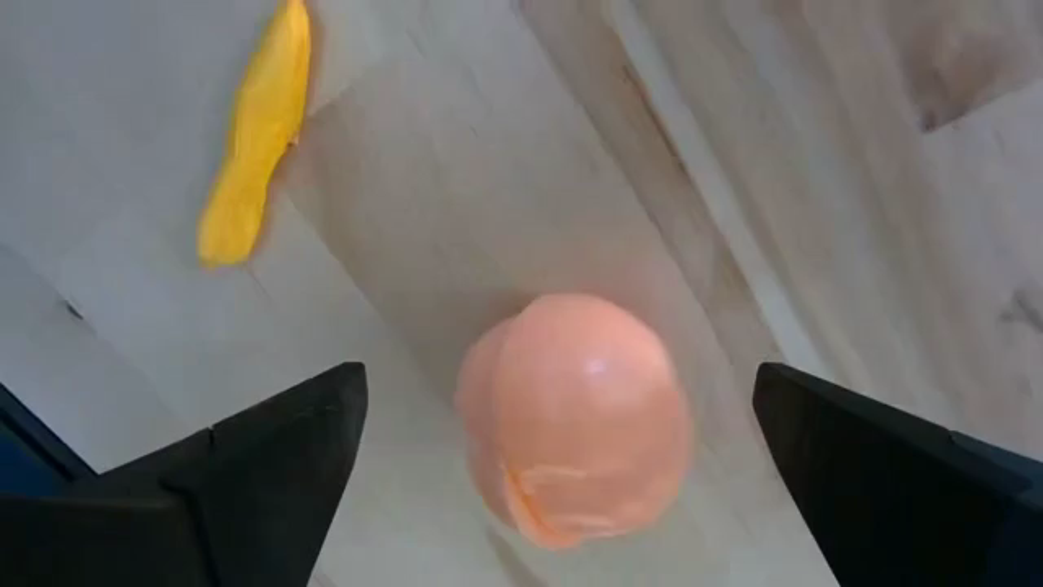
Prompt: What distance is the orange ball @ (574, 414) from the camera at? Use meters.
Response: 0.107 m

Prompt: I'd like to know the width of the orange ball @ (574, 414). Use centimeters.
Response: 4.9 cm

